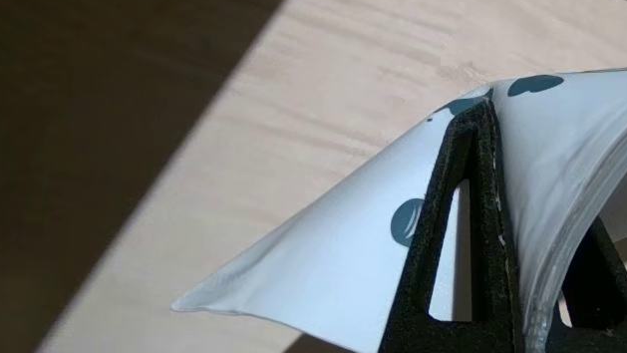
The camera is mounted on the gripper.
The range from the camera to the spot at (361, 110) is 287 millimetres.
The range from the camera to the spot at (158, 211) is 266 millimetres.
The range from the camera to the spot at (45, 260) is 259 millimetres.
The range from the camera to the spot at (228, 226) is 263 millimetres.
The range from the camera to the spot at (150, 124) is 285 millimetres.
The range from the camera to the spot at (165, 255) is 258 millimetres.
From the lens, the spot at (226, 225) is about 263 millimetres away.
